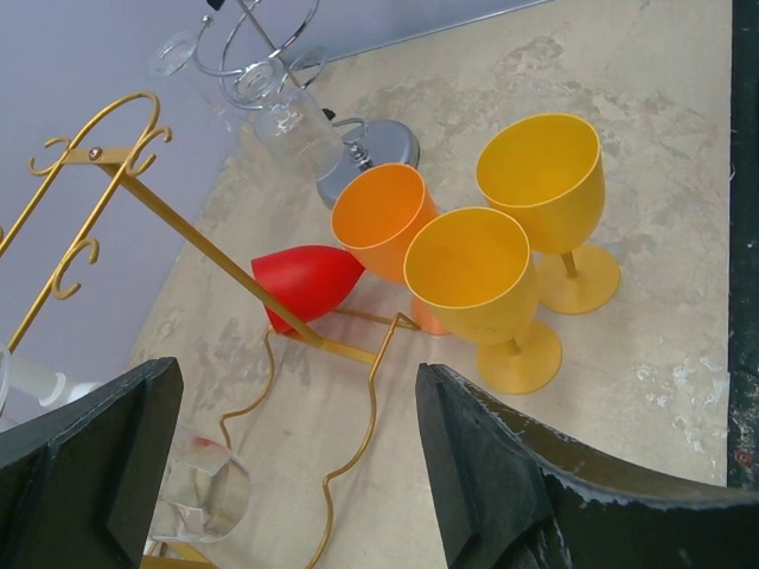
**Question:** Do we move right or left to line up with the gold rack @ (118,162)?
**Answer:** Left.

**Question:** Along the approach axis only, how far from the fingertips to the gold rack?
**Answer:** Approx. 17.4cm.

